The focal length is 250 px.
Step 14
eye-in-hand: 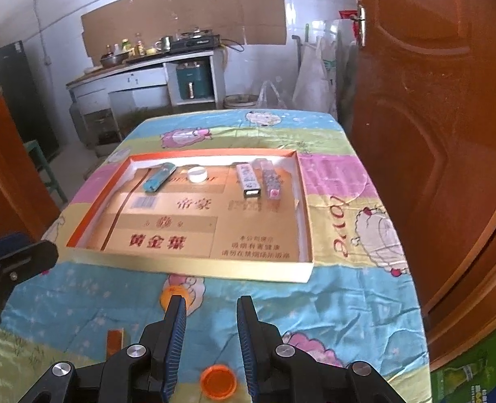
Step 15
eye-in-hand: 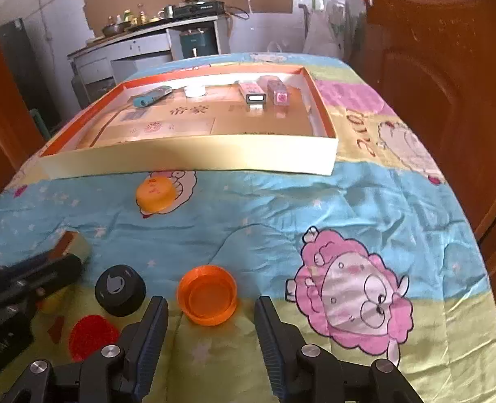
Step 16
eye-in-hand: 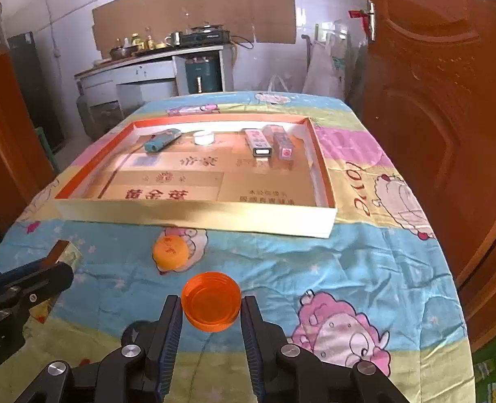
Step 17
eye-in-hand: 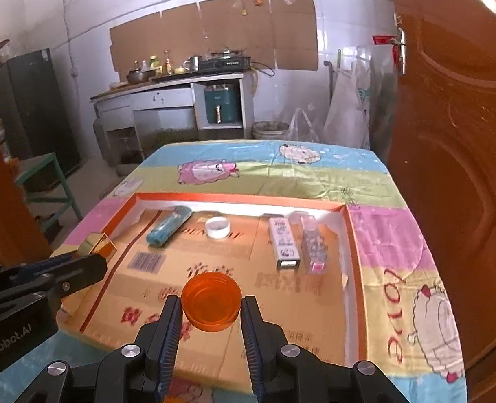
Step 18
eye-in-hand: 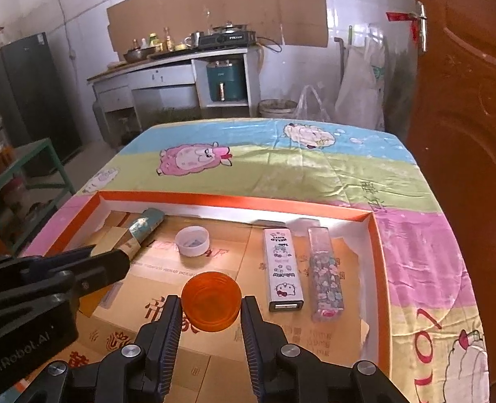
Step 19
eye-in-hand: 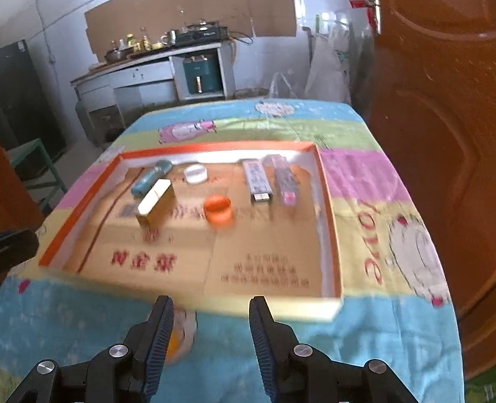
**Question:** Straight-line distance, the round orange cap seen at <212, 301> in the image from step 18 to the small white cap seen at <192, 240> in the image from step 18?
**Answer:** 4.3 inches.

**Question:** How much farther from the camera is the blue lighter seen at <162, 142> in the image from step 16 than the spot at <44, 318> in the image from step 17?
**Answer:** 11.2 inches.

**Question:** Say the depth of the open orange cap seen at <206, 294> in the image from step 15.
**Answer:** 4.8 inches.

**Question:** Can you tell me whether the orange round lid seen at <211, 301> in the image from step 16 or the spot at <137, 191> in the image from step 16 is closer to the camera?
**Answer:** The orange round lid seen at <211, 301> in the image from step 16.

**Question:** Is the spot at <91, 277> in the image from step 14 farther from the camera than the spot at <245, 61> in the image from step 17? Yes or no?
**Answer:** No.

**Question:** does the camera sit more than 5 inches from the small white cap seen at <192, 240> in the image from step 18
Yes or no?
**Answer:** Yes.

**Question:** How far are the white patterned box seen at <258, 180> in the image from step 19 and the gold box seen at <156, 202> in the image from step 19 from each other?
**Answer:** 4.7 inches.

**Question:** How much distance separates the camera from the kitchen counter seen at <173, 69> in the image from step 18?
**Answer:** 54.5 inches.

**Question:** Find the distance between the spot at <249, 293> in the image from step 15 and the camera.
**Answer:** 5.0 inches.

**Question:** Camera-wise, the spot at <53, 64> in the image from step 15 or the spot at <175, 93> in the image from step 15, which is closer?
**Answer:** The spot at <175, 93> in the image from step 15.

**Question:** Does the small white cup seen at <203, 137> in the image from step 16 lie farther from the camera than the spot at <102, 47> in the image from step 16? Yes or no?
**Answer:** No.

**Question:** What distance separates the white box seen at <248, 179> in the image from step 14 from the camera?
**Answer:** 14.6 inches.

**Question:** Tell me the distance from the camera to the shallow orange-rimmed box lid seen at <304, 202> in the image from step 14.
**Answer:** 12.5 inches.

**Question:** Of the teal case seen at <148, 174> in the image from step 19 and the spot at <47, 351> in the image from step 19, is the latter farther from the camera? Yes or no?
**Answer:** No.

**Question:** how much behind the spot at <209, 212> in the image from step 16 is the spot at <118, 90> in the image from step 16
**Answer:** 56.1 inches.

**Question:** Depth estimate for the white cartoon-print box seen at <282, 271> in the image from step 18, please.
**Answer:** 7.3 inches.

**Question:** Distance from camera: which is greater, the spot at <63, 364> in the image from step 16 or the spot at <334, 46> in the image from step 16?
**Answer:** The spot at <334, 46> in the image from step 16.

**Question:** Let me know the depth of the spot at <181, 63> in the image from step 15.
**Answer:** 22.3 inches.

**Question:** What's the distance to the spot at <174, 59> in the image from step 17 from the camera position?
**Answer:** 72.9 inches.

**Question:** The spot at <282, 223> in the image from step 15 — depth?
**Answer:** 6.4 inches.

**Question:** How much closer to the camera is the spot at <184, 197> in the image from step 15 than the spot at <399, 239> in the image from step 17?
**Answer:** 4.3 inches.

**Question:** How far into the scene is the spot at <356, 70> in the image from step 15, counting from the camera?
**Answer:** 51.7 inches.

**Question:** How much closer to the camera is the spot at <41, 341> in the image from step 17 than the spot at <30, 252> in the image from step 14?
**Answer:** 1.6 inches.

